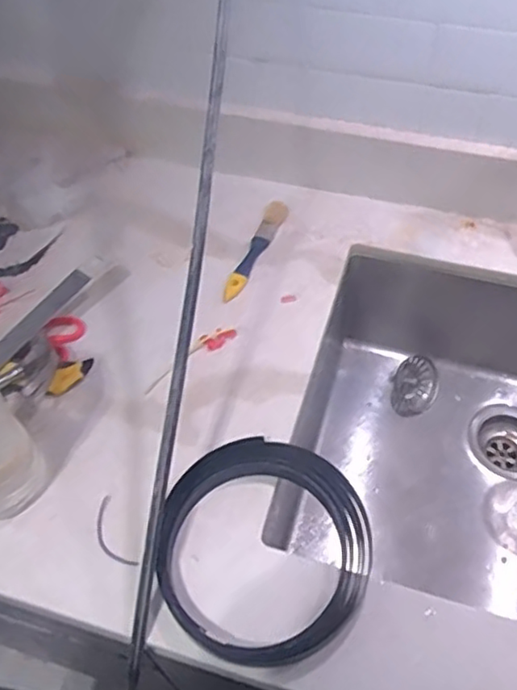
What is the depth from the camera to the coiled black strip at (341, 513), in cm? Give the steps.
Edges: (263, 437), (263, 668)
Real size across the view: about 20.9 cm
Size in the image = 668 - 437 = 231 px
Focal length: about 610 px
Distance = focal length * real size / size in the image = 610 * 20.9 / 231 = 55.2 cm
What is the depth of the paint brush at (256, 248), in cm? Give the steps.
Edges: (280, 201), (226, 303)
Real size across the view: about 15.4 cm
Size in the image = sqrt((280 - 226)^2 + (303 - 201)^2) = 115 px
Distance = focal length * real size / size in the image = 610 * 15.4 / 115 = 81.7 cm
